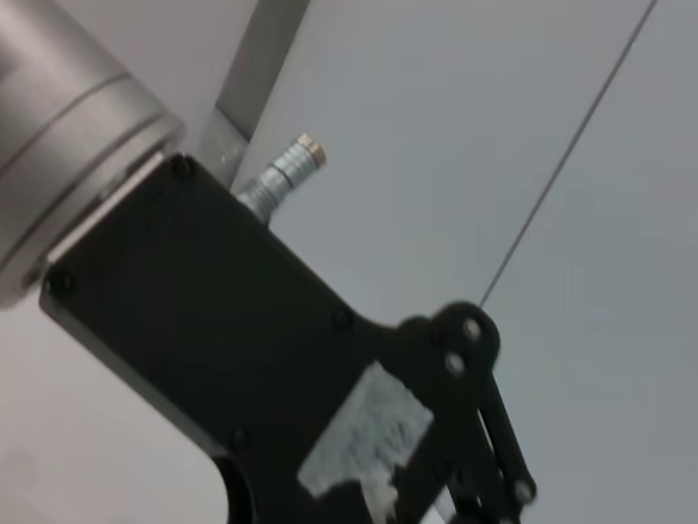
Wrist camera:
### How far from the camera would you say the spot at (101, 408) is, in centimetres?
25.2 centimetres from the camera.

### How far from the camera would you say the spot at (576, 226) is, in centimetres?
48.2 centimetres from the camera.

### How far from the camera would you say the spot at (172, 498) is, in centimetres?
23.1 centimetres from the camera.

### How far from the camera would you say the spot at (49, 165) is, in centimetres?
11.1 centimetres from the camera.

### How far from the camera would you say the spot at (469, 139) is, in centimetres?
56.8 centimetres from the camera.

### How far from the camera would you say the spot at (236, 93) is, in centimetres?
83.6 centimetres from the camera.

